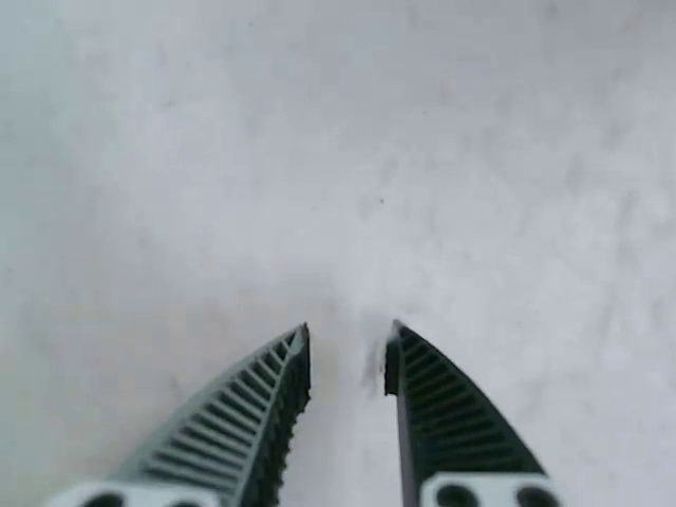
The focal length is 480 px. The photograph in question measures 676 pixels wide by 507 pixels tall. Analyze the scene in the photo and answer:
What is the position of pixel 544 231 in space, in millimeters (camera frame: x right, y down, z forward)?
(63, -7, 147)

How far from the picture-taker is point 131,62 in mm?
155

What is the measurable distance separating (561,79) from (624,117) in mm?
23

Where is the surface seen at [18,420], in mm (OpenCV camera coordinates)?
(-91, 48, 136)

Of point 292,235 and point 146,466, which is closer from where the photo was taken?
point 146,466

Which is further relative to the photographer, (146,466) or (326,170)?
(326,170)

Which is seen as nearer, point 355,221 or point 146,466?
point 146,466

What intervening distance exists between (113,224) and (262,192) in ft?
0.151

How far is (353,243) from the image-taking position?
14.6cm

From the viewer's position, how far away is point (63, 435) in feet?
0.442

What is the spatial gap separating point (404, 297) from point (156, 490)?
3.39 inches

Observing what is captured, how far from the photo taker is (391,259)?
0.475 feet

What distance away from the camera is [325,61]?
0.156m

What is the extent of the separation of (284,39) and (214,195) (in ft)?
0.188

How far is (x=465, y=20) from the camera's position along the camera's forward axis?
160 millimetres

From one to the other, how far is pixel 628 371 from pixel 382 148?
0.099 m

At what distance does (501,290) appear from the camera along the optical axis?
144 mm

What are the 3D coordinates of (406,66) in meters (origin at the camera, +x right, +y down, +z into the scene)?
(0.022, -0.061, 0.156)

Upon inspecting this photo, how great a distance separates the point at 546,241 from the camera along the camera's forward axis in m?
0.146

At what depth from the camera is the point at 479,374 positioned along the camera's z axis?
13.9 centimetres

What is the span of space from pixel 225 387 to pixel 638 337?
11.9 centimetres
